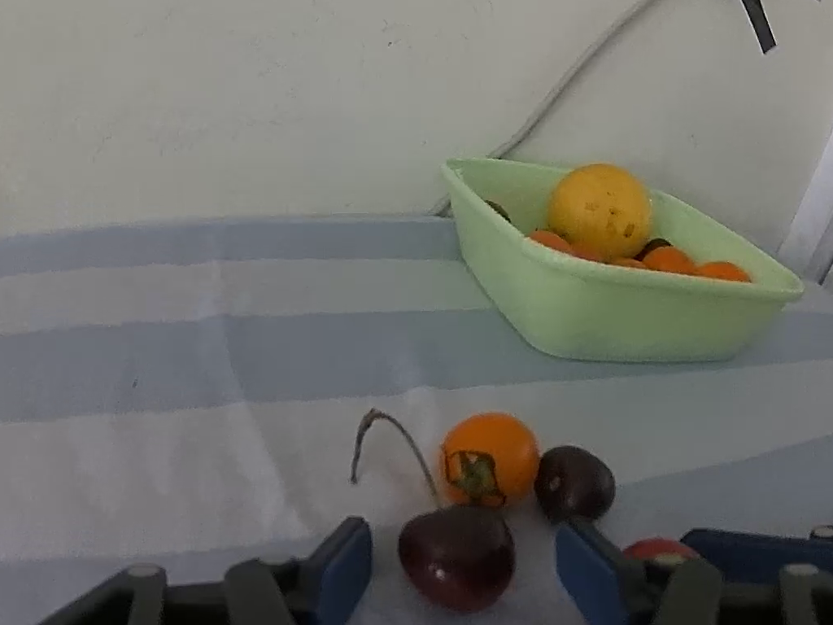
<question>To push the blue-striped cloth at (28, 416) out of the shot without it ever being centred, should the camera turn left or right?</question>
<answer>right</answer>
<question>The pale green tub at (579, 310) sits toward which compass direction, east or west, if this photo was taken with the camera level and looking north?</question>
<answer>east</answer>
